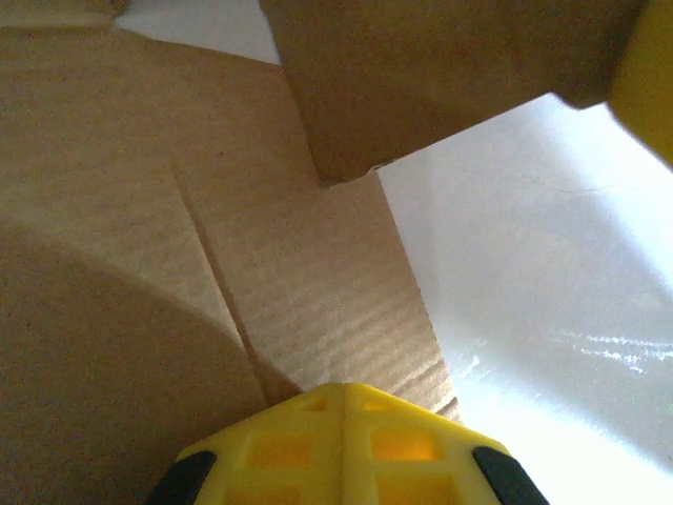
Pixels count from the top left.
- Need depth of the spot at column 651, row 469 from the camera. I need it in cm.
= 16.5
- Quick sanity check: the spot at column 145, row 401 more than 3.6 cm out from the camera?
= Yes.
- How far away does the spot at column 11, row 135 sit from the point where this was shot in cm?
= 7.0
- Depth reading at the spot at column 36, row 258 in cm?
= 7.1
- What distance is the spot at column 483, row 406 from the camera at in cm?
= 12.1
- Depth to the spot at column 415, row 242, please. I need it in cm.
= 11.3
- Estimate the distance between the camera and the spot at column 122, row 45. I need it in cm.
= 8.0
